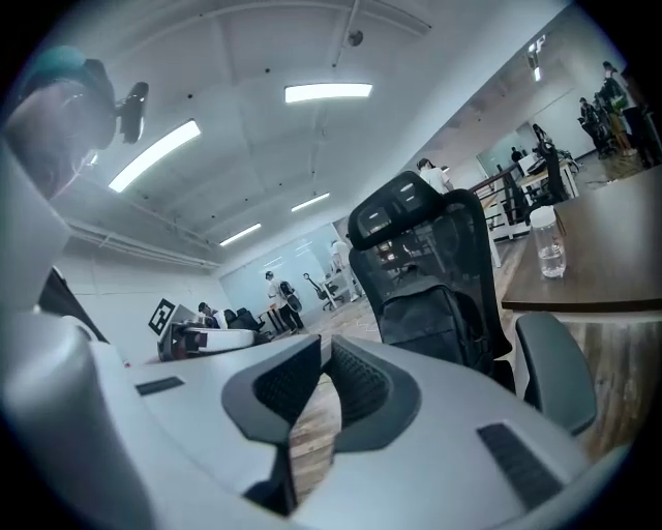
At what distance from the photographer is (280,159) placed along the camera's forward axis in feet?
9.849

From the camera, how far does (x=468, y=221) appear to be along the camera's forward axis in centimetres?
34.1

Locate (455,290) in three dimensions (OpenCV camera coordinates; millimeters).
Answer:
(376, 88, 396)

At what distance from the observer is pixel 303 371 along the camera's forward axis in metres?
0.081

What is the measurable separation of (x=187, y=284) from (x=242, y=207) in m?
2.463

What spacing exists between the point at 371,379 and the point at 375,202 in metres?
0.545

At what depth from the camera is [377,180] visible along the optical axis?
11.745ft

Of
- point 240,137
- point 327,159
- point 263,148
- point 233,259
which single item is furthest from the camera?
point 233,259

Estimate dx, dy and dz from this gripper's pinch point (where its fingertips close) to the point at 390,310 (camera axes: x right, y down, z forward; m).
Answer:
(0.171, 0.082, 0.302)

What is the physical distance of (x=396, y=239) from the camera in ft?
1.729

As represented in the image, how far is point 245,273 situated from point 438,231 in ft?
16.242

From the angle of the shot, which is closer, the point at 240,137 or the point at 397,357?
the point at 397,357

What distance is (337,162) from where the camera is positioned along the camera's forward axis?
12.461 feet

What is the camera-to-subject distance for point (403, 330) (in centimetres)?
36.3

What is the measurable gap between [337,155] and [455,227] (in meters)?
4.095

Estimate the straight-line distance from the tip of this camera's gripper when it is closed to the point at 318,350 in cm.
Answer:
1.3

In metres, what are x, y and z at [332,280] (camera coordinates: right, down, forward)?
(0.034, 0.448, 3.740)

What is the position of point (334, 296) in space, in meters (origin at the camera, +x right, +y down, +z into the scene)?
(0.084, 0.854, 3.736)

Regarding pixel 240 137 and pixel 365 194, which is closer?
pixel 240 137

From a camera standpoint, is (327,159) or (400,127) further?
(327,159)

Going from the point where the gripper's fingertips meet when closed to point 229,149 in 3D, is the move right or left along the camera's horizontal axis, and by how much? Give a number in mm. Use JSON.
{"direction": "left", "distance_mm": 1749}

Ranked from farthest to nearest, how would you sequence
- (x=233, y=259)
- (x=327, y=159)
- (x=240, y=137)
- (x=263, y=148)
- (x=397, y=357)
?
(x=233, y=259) > (x=327, y=159) > (x=263, y=148) > (x=240, y=137) > (x=397, y=357)

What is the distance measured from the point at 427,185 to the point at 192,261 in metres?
4.526

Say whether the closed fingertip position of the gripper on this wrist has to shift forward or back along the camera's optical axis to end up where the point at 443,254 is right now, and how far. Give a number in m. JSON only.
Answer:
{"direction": "forward", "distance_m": 0.306}

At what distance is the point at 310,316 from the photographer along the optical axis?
394.4 centimetres

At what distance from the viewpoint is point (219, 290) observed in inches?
167.50

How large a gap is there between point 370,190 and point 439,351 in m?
4.332
